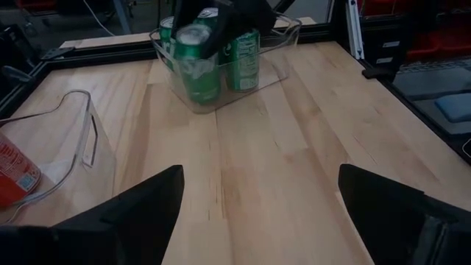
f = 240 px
Splitting the picture with one vertical line so the green can @ (199, 69) and the red can @ (20, 173) land on different sides, which side gets the green can @ (199, 69): right or left?
A: left
B: right
-> B
As a shutter curtain closes across the frame starting from the left, which is hidden last, the red can @ (20, 173) or the green can @ (199, 69)?
A: the red can
B: the green can
-> B
